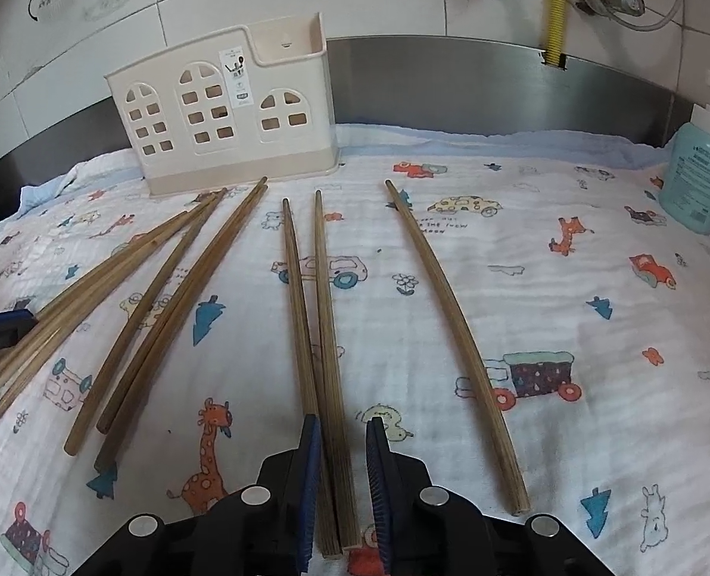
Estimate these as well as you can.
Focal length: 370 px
**Question:** Between pixel 142,87 and pixel 423,123, which is at greater depth?
a: pixel 423,123
b: pixel 142,87
**Answer:** a

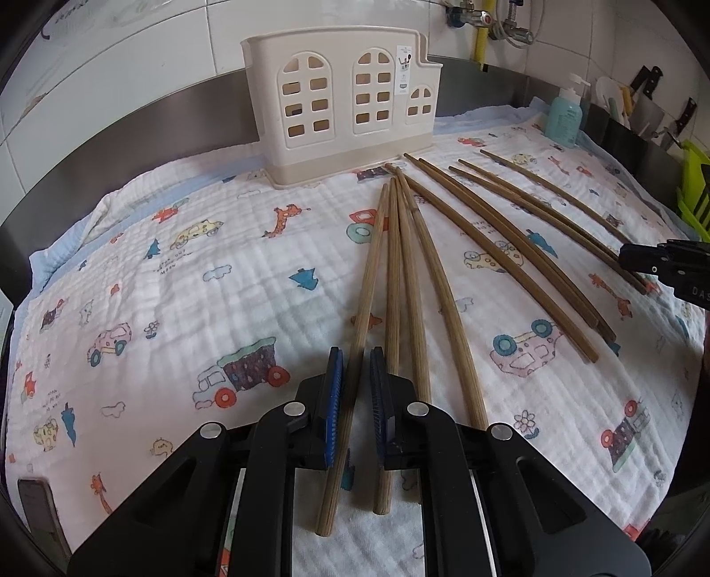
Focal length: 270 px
**Question:** Between pixel 480,305 and pixel 312,199, which is at greater depth?
a: pixel 480,305
b: pixel 312,199
**Answer:** b

